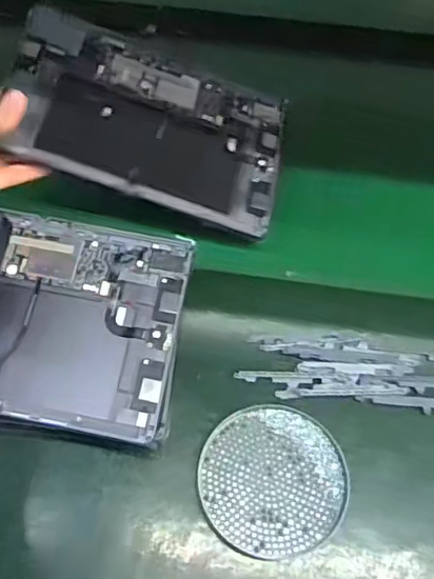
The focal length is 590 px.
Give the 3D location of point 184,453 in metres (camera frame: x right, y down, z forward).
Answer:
(-0.026, 0.130, 0.462)

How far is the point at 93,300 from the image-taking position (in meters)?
0.465

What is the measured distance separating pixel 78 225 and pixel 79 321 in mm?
85

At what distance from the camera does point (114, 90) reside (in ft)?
1.794

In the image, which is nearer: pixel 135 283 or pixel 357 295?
pixel 135 283

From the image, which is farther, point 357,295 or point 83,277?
point 357,295

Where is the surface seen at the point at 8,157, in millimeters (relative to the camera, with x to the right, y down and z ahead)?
(-175, -111, 496)

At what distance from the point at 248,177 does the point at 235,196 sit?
0.087 ft

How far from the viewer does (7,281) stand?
1.509 feet

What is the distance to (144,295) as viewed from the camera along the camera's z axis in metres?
0.468

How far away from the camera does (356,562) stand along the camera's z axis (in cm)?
44.7

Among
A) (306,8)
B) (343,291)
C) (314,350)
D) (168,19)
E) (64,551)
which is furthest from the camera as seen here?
(306,8)

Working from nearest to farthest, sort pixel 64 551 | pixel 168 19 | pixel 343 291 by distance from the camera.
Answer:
pixel 64 551 < pixel 343 291 < pixel 168 19

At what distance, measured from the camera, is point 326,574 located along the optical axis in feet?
1.451

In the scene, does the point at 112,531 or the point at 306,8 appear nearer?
the point at 112,531

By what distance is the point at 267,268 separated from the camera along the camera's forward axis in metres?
0.572

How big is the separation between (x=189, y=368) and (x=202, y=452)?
74 mm

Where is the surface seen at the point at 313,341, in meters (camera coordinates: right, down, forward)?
(0.082, 0.045, 0.516)

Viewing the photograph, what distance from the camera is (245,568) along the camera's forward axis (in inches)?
17.29

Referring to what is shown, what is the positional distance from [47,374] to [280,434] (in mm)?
190

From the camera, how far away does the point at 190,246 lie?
0.491 meters

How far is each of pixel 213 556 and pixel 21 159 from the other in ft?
1.164

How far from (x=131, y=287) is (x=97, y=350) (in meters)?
0.057
